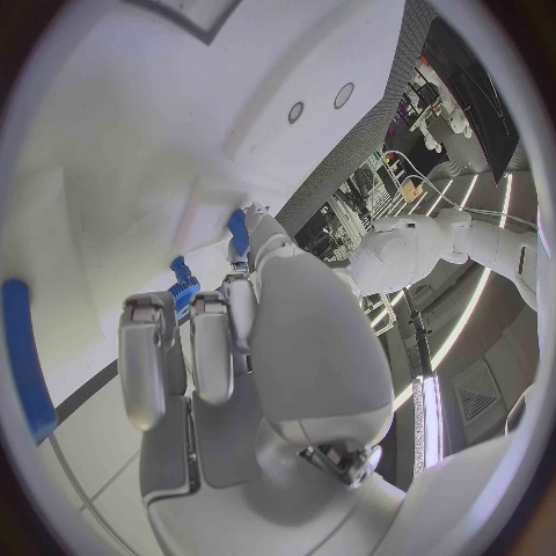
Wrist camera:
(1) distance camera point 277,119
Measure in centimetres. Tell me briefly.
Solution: Point 277,119 sits 7.6 cm from the camera.
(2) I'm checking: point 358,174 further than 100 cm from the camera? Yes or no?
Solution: no
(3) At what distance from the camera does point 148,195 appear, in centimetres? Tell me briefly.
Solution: The camera sees point 148,195 at a depth of 5.8 cm.
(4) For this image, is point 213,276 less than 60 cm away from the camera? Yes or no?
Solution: yes
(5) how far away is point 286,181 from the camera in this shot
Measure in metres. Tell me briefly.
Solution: The range from the camera to point 286,181 is 0.162 m.
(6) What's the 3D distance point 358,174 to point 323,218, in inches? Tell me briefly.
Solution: Point 358,174 and point 323,218 are 47.2 in apart.
